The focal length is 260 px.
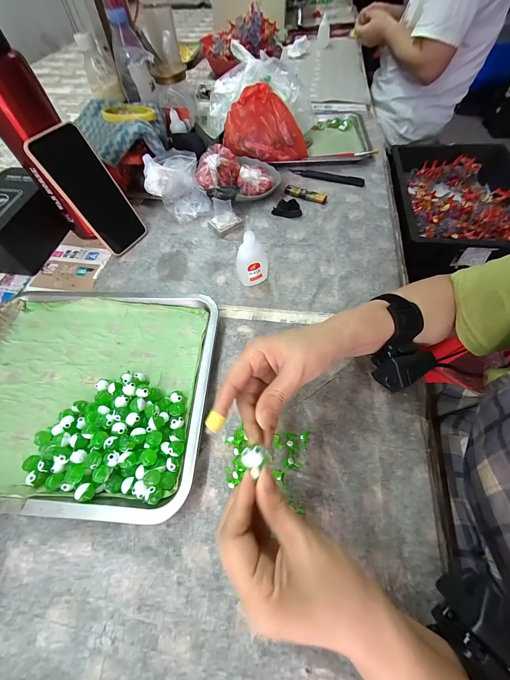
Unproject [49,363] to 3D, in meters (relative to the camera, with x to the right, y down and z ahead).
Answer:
(-0.269, 0.030, 0.336)

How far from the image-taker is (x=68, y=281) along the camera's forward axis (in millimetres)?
407

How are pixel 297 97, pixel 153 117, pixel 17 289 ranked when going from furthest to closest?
pixel 297 97 → pixel 153 117 → pixel 17 289

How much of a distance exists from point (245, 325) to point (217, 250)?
0.509 ft

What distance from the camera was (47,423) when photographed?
297mm

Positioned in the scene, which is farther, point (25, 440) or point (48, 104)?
point (48, 104)

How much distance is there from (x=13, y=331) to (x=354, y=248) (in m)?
0.514

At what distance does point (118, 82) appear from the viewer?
0.520 metres

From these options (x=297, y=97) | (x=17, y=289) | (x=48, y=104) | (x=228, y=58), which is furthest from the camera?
(x=228, y=58)

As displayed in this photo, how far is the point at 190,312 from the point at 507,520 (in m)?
0.384

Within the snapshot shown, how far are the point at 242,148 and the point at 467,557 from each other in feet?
2.245

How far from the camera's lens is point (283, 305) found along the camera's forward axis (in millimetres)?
365

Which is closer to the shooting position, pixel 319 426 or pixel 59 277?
pixel 319 426

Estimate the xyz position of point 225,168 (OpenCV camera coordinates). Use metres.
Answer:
(-0.053, -0.313, 0.469)

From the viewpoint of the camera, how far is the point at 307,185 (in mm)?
505

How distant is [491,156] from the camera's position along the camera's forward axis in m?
0.717

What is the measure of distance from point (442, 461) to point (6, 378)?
0.564 meters

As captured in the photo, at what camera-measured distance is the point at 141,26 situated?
2.034 ft

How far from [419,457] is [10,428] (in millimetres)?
451

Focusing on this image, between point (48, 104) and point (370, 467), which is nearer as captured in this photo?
point (370, 467)

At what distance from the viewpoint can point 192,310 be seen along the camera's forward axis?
1.184 ft

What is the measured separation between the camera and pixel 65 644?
0.208 meters

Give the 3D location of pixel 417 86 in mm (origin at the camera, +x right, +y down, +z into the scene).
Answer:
(488, -762, 772)
